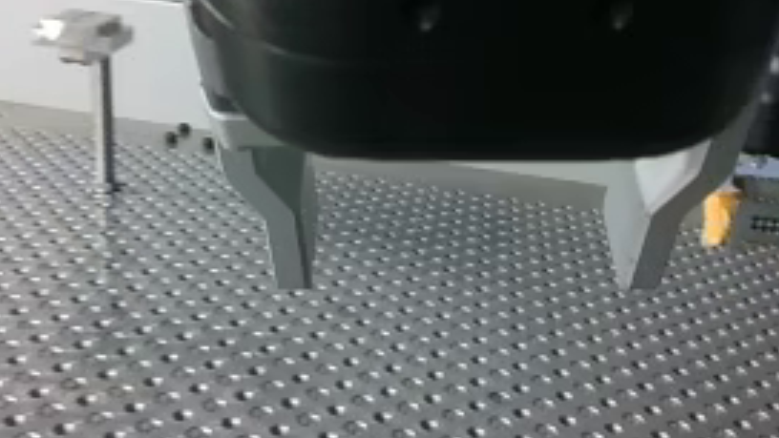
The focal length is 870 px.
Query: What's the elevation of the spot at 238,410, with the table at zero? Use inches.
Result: 0.0
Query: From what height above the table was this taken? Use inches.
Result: 8.5
